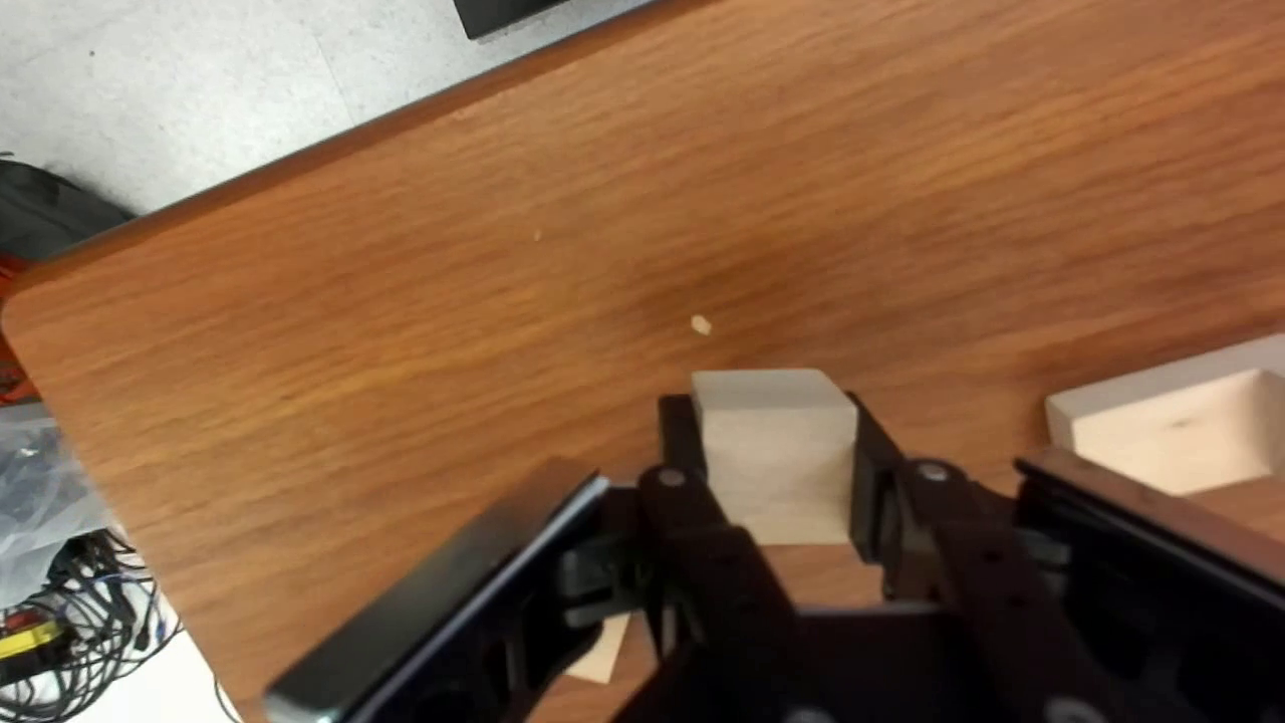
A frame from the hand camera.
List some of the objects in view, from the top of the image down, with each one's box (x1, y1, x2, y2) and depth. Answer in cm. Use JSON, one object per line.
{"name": "black bag", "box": [0, 160, 133, 262], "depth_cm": 87.7}
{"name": "black cable bundle", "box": [0, 530, 184, 723], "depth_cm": 113.3}

